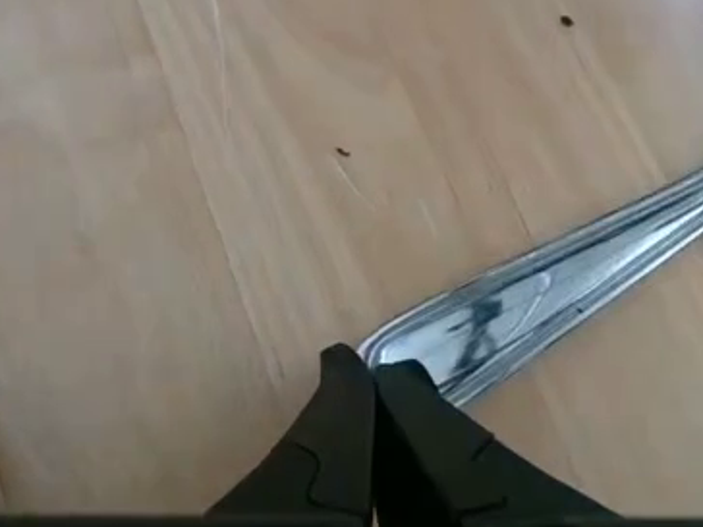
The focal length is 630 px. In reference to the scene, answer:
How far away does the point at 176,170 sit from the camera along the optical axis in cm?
11.0

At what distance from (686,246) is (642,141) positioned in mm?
23

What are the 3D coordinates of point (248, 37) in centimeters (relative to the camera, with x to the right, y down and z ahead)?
(-2.0, -4.2, 11.7)

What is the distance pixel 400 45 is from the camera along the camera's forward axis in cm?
12.3

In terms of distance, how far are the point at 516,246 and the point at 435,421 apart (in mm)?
52

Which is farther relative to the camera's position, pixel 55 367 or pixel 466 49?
pixel 466 49

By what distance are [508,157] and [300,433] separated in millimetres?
75

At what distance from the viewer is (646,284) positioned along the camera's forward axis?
125mm

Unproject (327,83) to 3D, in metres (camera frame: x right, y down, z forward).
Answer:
(-0.005, -0.034, 0.119)

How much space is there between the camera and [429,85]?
0.123 meters

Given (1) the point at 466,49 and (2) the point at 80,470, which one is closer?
(2) the point at 80,470

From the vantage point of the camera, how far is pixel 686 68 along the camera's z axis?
0.135 m

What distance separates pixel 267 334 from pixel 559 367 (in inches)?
2.15

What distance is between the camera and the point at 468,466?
0.068 meters

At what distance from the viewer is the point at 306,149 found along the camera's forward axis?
116mm

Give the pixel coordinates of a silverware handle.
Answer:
[605, 251]

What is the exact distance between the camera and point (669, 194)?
0.413 feet

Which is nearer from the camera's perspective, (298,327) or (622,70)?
(298,327)
